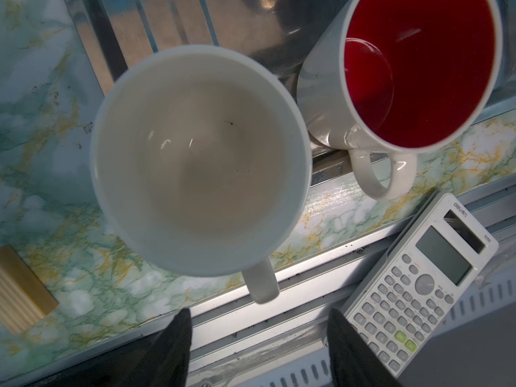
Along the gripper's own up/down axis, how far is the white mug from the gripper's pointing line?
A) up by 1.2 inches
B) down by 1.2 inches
A

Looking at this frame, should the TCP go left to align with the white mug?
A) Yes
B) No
A

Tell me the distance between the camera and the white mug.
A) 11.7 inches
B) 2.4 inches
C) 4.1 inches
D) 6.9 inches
D

